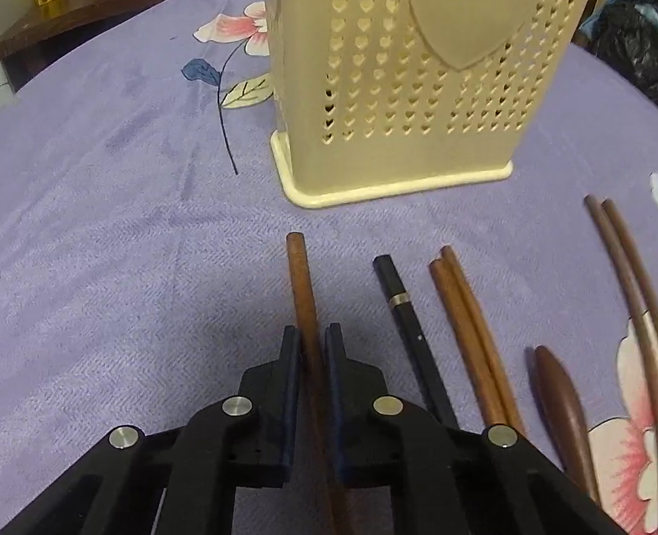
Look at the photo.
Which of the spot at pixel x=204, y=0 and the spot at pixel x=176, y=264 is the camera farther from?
The spot at pixel x=204, y=0.
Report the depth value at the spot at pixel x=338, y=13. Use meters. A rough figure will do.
0.09 m.
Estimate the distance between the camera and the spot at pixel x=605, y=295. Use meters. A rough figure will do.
0.15 m.
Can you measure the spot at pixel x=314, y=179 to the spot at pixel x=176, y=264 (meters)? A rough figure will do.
0.07 m.
